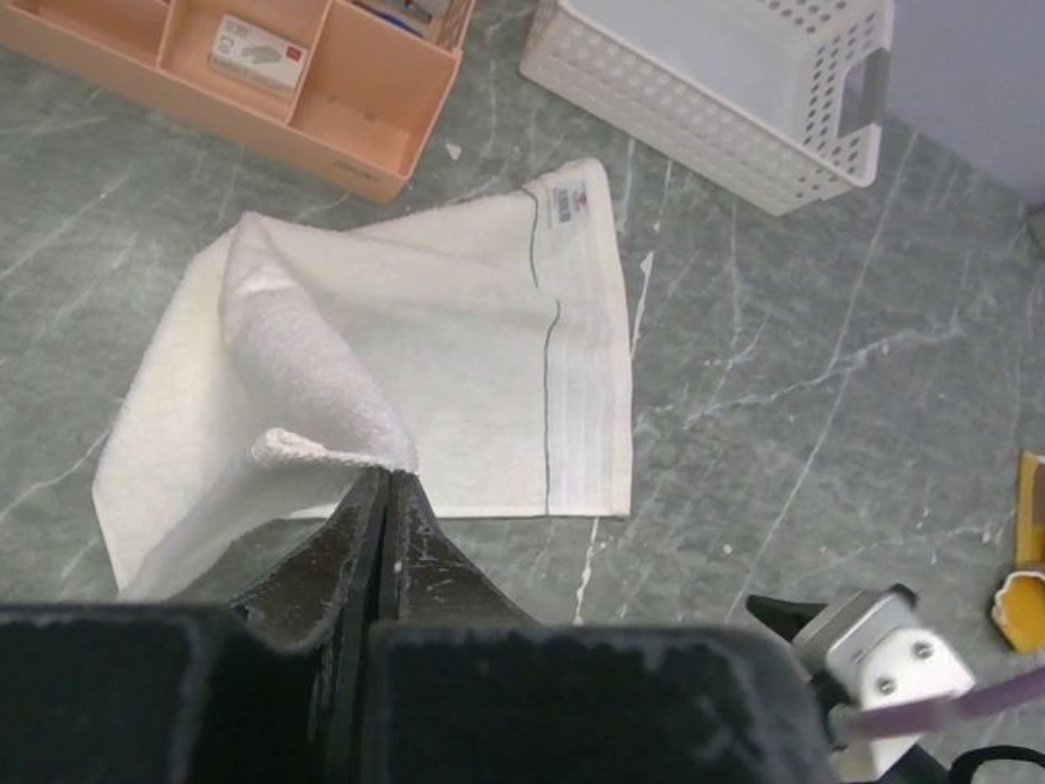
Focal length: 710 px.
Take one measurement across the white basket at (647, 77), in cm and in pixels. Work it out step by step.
True size ~ 24.8 cm
Edges: (585, 107), (882, 107)
Size in pixels = 882 - 585 = 297 px
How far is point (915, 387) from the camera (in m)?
0.64
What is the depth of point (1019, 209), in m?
0.75
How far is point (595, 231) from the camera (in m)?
0.54
